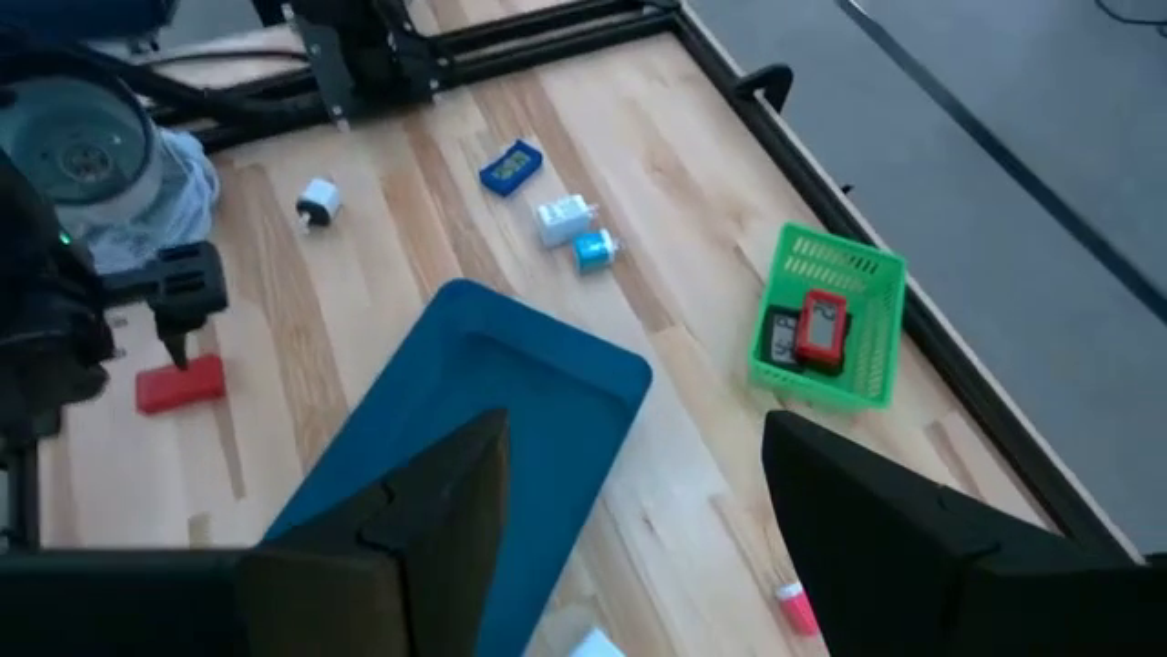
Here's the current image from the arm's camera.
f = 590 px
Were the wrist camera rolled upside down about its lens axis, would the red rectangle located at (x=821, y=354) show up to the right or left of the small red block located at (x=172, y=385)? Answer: Left
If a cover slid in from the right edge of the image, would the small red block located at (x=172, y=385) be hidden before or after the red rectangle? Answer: After
